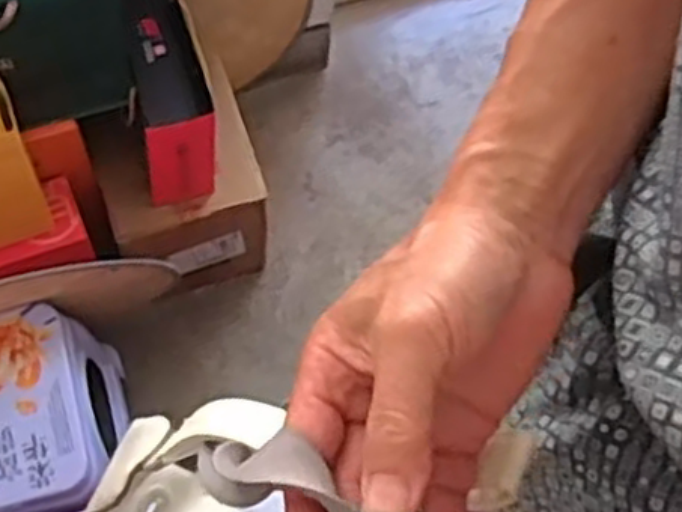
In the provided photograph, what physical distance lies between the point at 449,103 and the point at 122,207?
0.662 metres

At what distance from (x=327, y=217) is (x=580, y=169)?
120.3cm

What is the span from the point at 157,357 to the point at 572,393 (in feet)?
3.478

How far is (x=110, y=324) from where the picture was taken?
145.9cm

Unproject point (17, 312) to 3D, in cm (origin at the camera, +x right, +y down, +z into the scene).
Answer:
(-39.7, 7.0, 116.7)

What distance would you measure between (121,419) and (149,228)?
10.96 inches

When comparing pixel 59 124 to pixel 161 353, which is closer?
pixel 59 124

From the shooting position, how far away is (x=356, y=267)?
5.048ft

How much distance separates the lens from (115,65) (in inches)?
45.29

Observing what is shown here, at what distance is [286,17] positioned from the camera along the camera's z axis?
1.534m

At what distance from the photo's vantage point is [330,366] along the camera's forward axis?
0.395 meters

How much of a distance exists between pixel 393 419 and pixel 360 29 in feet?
4.834

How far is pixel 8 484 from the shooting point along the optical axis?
1.081m

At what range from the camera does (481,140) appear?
40.1 cm

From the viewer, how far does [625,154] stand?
413mm

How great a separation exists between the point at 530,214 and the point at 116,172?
0.966 m

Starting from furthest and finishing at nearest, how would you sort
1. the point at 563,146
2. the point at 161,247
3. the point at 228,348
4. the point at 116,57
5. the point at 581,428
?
the point at 228,348 → the point at 161,247 → the point at 116,57 → the point at 581,428 → the point at 563,146

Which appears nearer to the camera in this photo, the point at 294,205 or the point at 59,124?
the point at 59,124

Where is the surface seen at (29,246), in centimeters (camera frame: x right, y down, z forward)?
(-41.0, -1.3, 125.2)

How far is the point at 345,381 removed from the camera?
395 millimetres

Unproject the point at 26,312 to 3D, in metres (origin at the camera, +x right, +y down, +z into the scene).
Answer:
(-0.385, 0.069, 1.164)

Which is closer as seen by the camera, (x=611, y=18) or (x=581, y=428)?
(x=611, y=18)

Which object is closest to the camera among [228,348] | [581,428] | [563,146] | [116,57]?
[563,146]
